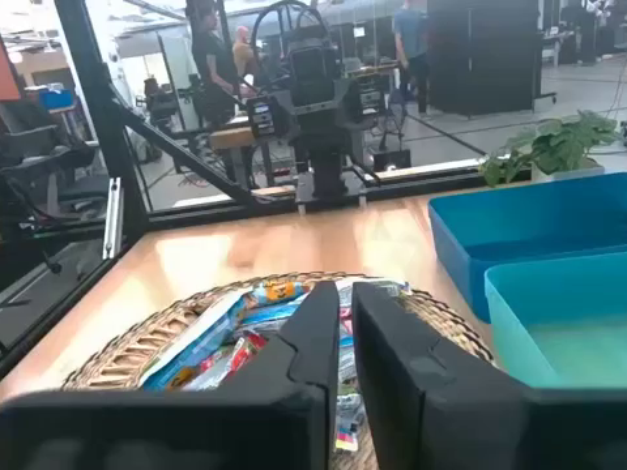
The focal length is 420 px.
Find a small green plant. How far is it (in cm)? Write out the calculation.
Location: (550, 145)
Edge pixels: (480, 167), (616, 129)
Size in the image = √((616 − 480)² + (167 − 129)²) = 141 px
Real size ≈ 18.9 cm
Depth = focal length × real size ÷ size in the image = 420 × 18.9 ÷ 141 = 56.3 cm
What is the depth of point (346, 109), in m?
0.574
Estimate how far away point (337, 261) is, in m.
0.554
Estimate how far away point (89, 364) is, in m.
0.389
